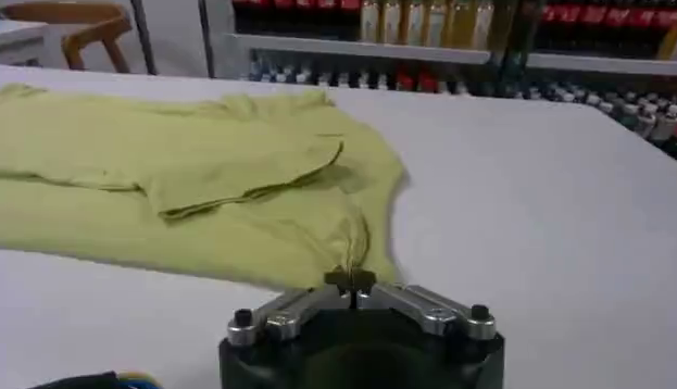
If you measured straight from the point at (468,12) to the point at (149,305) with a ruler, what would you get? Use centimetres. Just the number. 124.3
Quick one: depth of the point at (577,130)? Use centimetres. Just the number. 45.9
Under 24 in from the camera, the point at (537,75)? no
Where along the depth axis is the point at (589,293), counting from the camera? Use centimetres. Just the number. 23.0
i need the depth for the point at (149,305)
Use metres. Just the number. 0.210
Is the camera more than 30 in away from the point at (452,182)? no
